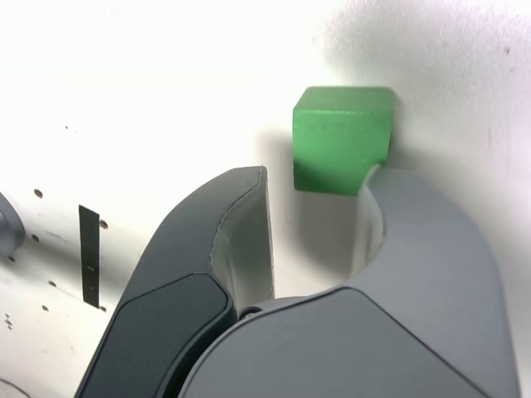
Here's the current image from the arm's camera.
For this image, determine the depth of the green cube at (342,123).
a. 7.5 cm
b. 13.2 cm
b. 13.2 cm
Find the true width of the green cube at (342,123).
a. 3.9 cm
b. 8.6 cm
a. 3.9 cm
